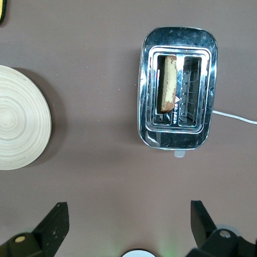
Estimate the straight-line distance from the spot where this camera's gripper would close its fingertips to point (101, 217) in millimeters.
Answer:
569

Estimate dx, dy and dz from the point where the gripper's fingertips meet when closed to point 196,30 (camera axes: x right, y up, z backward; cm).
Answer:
(12.8, 24.7, -22.1)

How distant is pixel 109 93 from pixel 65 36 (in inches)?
7.74

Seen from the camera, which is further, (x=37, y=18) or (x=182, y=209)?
(x=182, y=209)

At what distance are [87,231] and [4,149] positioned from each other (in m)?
0.372

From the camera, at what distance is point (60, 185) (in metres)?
0.671

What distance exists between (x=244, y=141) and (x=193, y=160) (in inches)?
6.28

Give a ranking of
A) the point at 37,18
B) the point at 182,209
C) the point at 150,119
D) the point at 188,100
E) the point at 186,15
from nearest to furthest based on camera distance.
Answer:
1. the point at 150,119
2. the point at 188,100
3. the point at 186,15
4. the point at 37,18
5. the point at 182,209

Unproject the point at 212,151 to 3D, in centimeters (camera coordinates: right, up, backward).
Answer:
(25.0, -7.0, -60.2)

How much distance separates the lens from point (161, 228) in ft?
2.184

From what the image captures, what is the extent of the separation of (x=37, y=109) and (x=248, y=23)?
62.7 centimetres

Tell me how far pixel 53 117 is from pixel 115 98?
0.197 m

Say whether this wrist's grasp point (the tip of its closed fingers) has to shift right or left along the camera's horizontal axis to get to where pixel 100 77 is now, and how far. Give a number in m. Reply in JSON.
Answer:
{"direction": "left", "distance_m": 0.079}

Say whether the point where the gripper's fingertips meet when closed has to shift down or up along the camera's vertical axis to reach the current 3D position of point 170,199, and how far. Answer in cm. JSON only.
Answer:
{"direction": "down", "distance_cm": 16.3}

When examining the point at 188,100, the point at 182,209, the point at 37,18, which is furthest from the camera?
the point at 182,209

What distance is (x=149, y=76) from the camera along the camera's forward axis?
410 mm

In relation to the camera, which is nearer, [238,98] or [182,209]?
[238,98]

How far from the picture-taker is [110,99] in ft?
1.985

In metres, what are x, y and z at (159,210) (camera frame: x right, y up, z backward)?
(0.099, -0.263, -0.655)

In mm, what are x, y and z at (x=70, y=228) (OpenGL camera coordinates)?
(-190, -333, -696)

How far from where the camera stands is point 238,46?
1.776ft

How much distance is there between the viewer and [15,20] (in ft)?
1.940

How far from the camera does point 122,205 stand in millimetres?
663

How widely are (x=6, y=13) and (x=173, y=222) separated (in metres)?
0.785

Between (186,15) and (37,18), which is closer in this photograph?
(186,15)

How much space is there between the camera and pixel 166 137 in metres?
0.427

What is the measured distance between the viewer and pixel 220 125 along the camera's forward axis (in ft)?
1.918
